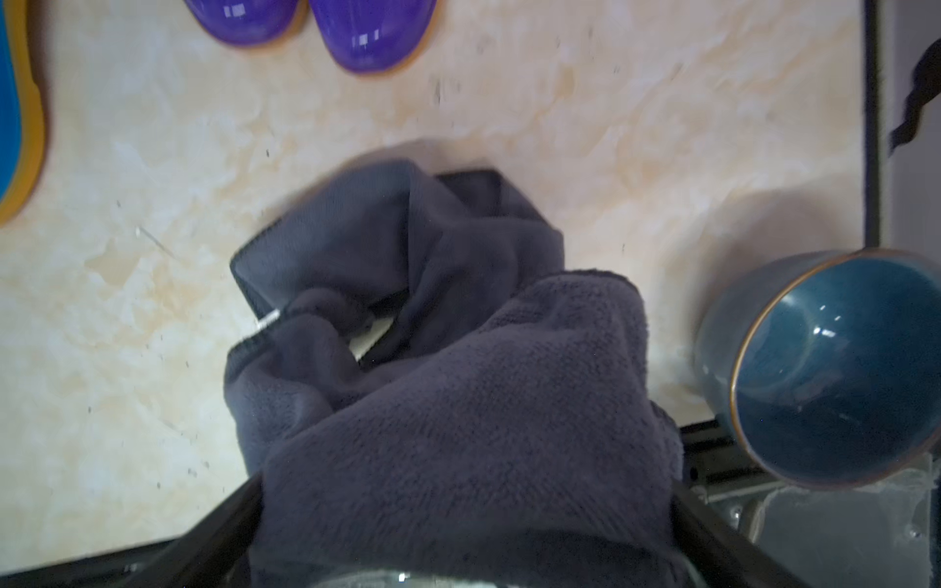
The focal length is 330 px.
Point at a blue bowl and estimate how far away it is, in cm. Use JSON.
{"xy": [818, 339], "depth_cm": 24.5}
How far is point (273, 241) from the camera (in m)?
0.21
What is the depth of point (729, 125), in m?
0.23
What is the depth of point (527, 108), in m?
0.23
